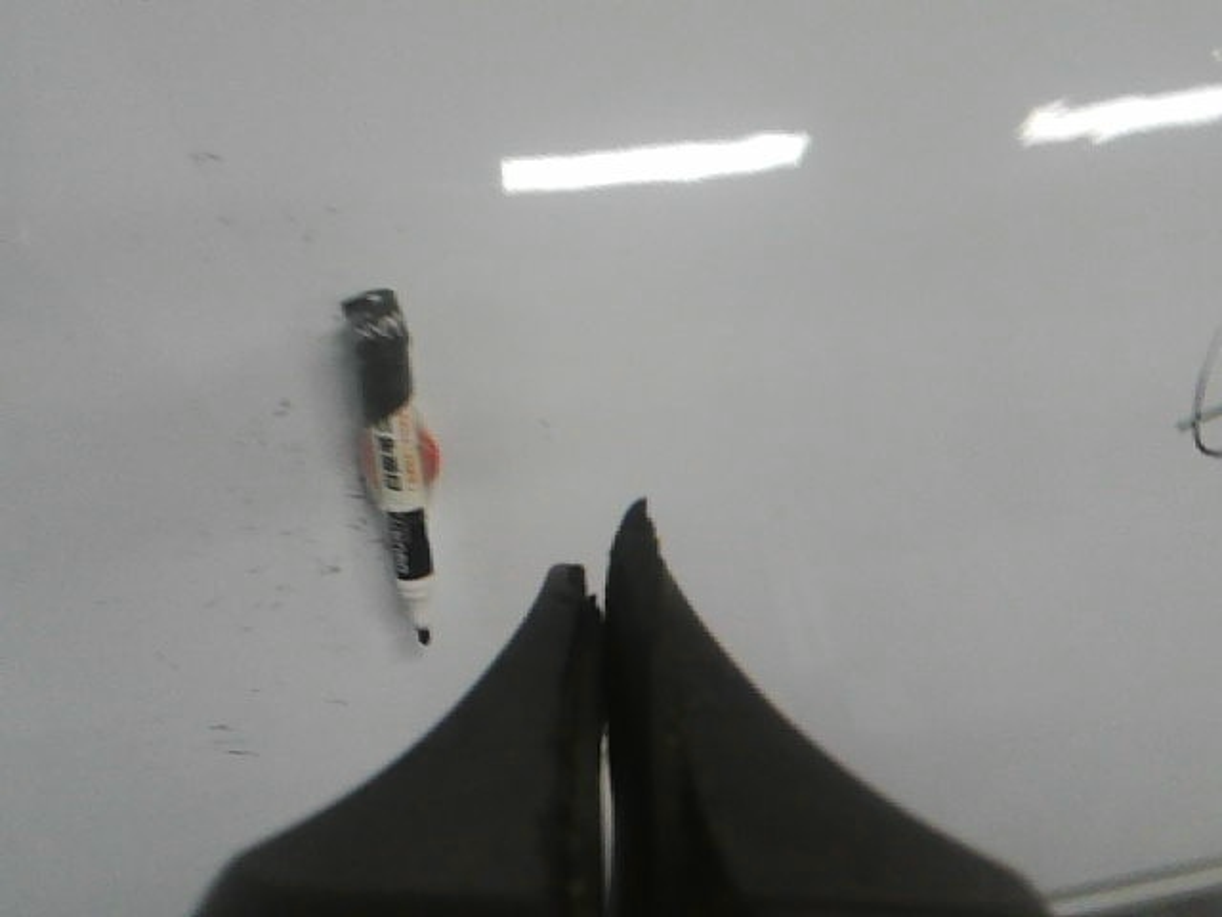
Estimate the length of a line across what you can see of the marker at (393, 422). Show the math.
True size ≈ 14.3 cm
Edges: (378, 289), (420, 640)
Size in pixels = √((420 − 378)² + (640 − 289)²) = 354 px
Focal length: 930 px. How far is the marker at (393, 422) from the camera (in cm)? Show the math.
Depth = focal length × true size ÷ size in pixels = 930 × 14.3 ÷ 354 = 37.6 cm
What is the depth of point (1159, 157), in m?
0.404
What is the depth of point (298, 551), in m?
0.378
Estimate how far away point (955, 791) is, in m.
0.454
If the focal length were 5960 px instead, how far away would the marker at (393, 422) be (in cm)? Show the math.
Depth = focal length × true size ÷ size in pixels = 5960 × 14.3 ÷ 354 = 240.8 cm
